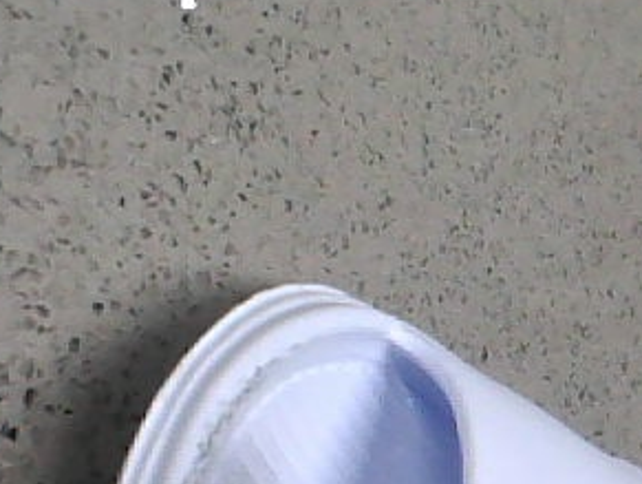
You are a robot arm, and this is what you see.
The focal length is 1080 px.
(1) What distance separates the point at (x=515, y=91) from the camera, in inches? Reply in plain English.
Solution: The distance between the lens and the point at (x=515, y=91) is 11.8 in.
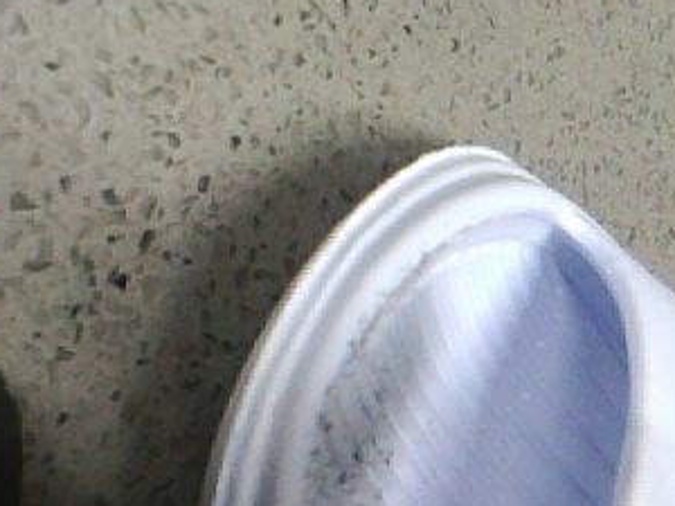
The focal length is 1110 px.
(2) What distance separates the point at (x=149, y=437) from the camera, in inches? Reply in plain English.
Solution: The distance between the lens and the point at (x=149, y=437) is 5.8 in.
